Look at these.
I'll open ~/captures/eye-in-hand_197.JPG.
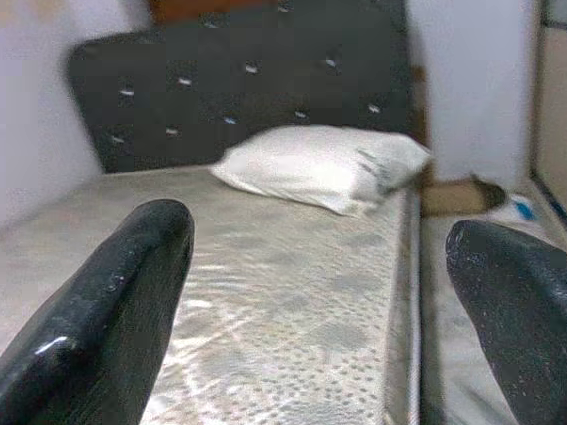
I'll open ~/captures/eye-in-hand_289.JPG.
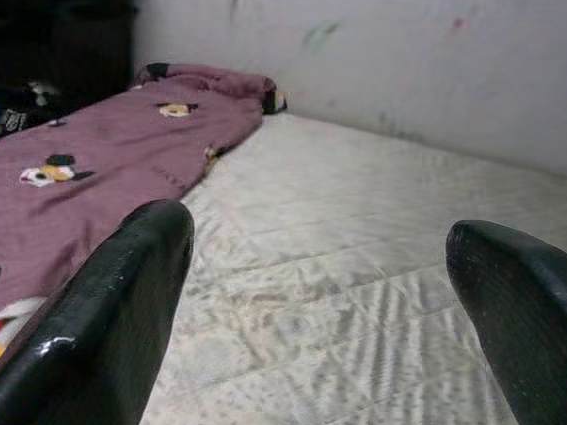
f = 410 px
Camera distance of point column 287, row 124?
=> 1.350 meters
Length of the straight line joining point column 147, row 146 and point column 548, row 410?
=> 1.029 meters
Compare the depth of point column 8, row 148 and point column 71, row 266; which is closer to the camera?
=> point column 71, row 266
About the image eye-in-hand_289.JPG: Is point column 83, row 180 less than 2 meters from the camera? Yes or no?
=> yes
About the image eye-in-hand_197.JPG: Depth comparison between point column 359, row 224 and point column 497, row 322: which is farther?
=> point column 359, row 224
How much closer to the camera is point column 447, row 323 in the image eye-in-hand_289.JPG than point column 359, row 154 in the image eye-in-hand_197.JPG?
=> 0.398 meters
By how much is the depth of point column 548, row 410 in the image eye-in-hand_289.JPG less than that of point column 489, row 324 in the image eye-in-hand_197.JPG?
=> 0.020 meters
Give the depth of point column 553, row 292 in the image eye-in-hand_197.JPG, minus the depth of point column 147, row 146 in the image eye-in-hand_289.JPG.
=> -0.940 meters
